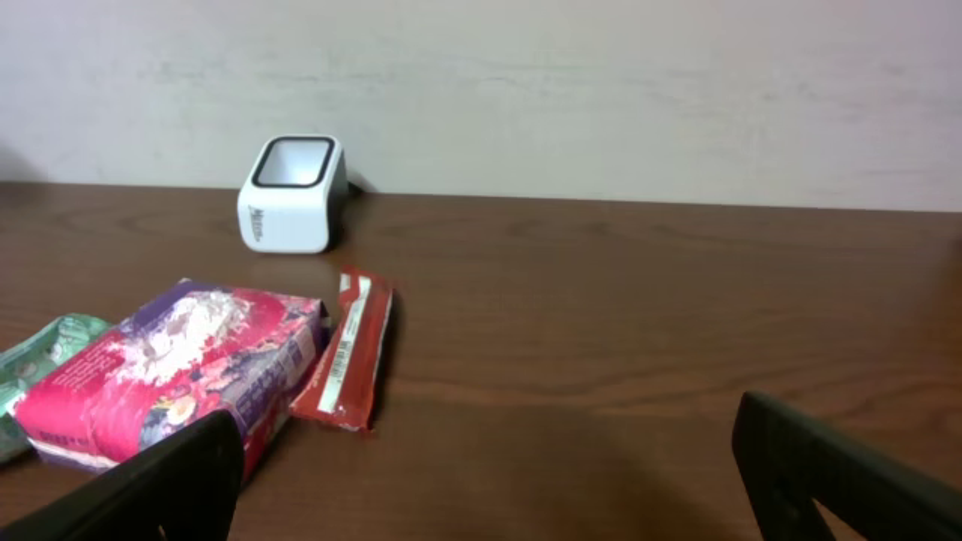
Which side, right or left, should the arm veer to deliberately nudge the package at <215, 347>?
left

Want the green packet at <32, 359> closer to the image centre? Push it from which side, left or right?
left

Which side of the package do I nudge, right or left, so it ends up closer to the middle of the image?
left

